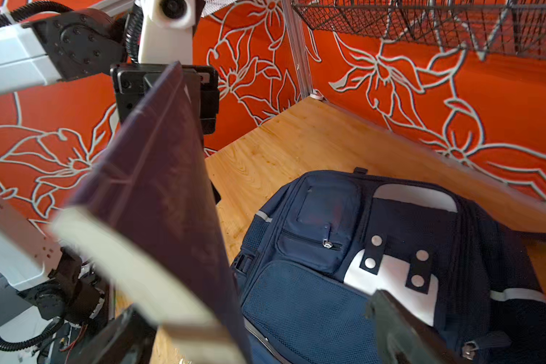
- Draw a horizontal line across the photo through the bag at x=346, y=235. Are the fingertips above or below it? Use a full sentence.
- In the photo, the fingertips are below the bag at x=346, y=235.
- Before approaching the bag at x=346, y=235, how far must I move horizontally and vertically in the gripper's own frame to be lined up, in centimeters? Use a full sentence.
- Aligning the claw with the bag at x=346, y=235 in the gripper's frame takes 14 cm right and 19 cm down.
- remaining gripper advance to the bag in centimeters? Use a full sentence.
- Along where the gripper points, the separation between its tips and the bag is 24 cm.
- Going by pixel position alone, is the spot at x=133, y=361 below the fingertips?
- Yes.
